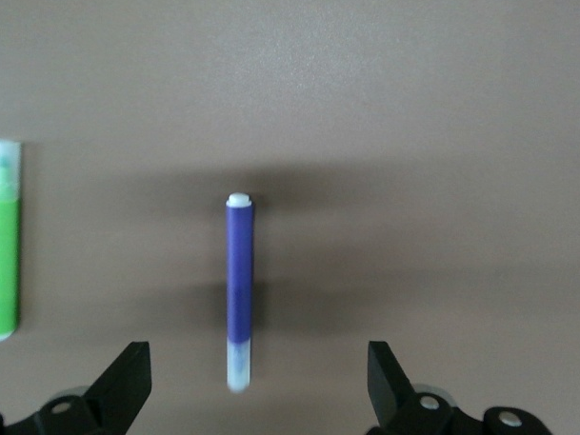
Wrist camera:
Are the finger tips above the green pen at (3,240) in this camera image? no
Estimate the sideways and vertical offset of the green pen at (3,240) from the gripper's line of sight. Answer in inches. left by 6.4 inches, up by 1.5 inches
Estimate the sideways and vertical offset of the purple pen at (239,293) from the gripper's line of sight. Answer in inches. left by 0.7 inches, up by 0.2 inches
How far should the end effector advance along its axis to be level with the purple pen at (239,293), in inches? 2.7 inches
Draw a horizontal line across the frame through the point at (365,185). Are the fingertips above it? no
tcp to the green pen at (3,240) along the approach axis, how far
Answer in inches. 2.6 inches
